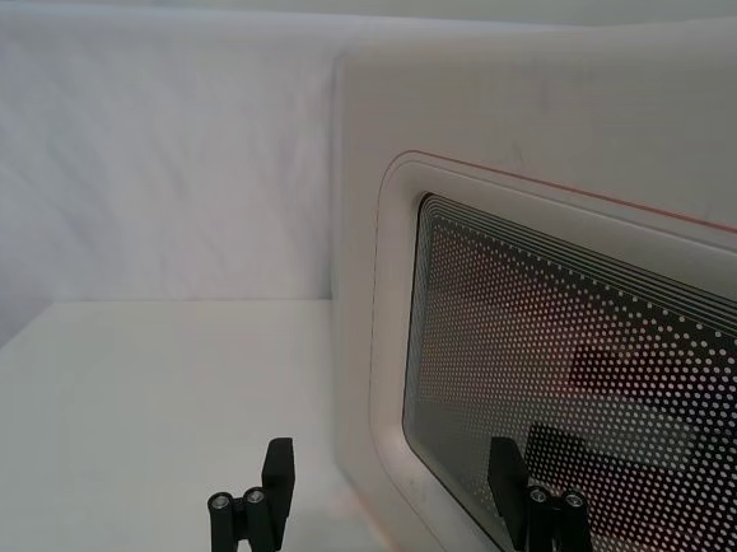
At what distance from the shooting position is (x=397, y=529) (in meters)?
0.27

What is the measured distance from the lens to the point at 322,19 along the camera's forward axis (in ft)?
1.54

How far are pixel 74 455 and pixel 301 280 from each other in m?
0.29

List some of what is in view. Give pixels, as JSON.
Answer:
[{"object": "dark window", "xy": [589, 396]}]

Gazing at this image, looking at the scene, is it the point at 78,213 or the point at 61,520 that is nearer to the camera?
the point at 61,520

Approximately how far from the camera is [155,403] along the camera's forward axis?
0.39m

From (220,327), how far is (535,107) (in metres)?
0.42

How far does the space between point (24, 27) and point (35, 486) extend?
0.38 m

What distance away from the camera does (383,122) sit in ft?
0.69

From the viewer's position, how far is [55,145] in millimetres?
477

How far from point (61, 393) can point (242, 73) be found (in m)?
0.32

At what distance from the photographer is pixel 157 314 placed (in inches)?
20.52

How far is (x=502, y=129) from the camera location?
15.4 centimetres

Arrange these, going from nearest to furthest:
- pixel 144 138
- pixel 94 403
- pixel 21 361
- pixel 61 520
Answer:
pixel 61 520 < pixel 94 403 < pixel 21 361 < pixel 144 138

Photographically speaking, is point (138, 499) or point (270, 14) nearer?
point (138, 499)

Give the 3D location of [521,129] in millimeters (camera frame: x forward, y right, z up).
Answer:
(147, 44, 43)

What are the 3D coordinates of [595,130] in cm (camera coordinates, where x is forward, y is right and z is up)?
(12.5, 5.6, 3.6)

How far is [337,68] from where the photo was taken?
0.48 m
